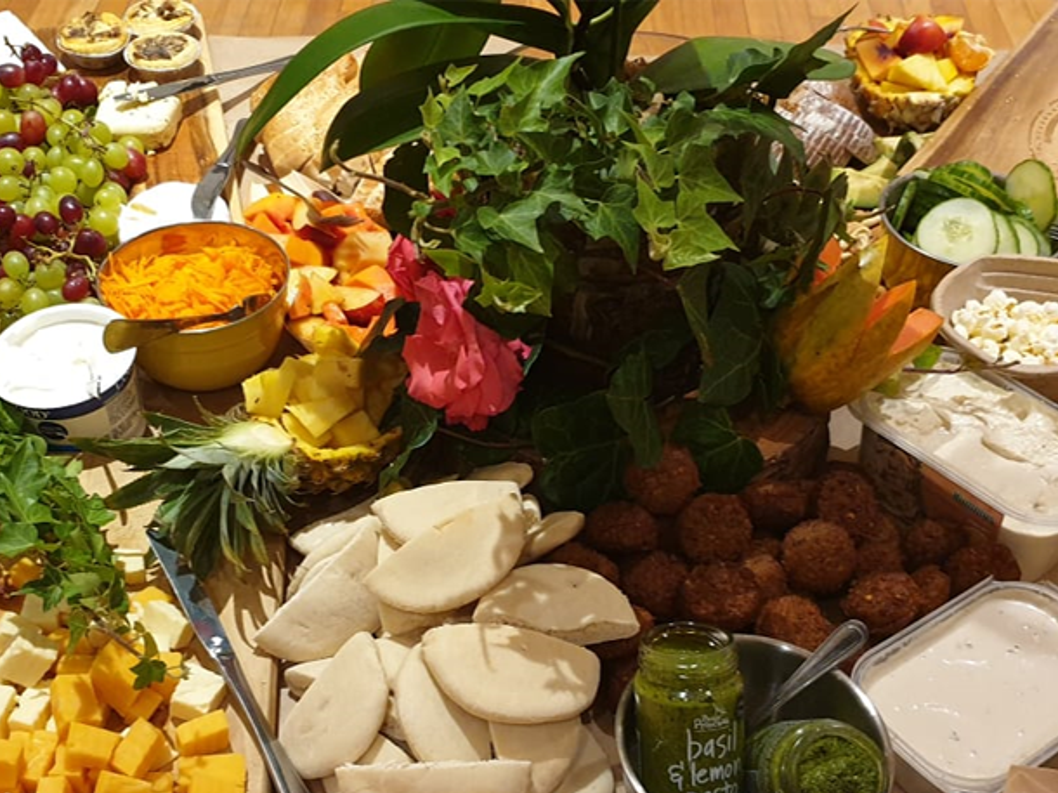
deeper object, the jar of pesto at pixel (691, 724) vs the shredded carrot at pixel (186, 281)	The shredded carrot.
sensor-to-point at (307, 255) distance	1.111m.
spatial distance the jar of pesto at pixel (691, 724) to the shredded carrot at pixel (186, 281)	0.454m.
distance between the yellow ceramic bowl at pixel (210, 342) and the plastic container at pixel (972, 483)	0.449m.
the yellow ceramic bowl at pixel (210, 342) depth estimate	1.011m.
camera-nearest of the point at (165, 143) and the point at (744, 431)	The point at (744, 431).
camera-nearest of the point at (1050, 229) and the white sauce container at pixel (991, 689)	The white sauce container at pixel (991, 689).
